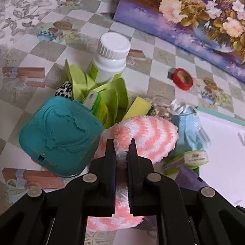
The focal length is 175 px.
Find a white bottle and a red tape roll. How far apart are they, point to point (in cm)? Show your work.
White bottle: at (110, 62), depth ≈ 27.0 cm
Red tape roll: at (182, 78), depth ≈ 42.2 cm
Offset in the image plane ≈ 17.5 cm
Depth offset = 42.2 - 27.0 = 15.2 cm
Total distance = √(offset in the image plane² + depth offset²) = √(17.5² + 15.2²) = 23.2 cm
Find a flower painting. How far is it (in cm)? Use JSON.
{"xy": [204, 8], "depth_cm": 41.6}
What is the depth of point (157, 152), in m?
0.123
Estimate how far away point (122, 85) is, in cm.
27.2
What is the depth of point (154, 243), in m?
0.196
